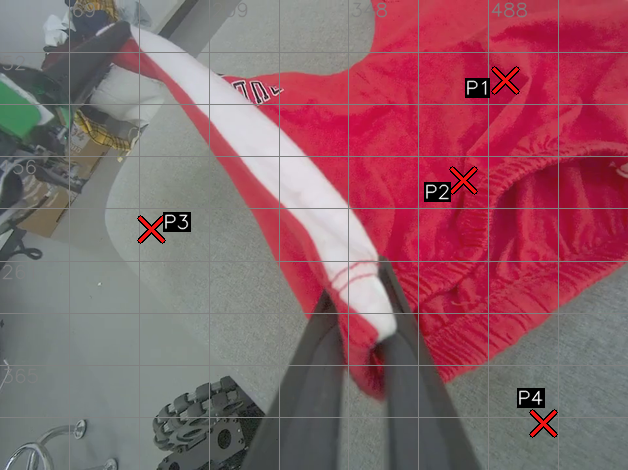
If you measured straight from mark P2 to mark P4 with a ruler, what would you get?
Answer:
~125 millimeters
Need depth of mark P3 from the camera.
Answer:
~384 millimeters
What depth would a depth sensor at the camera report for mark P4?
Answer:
~132 millimeters
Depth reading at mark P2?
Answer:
~176 millimeters
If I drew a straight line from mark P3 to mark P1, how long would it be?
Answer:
~368 millimeters
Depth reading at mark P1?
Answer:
~176 millimeters
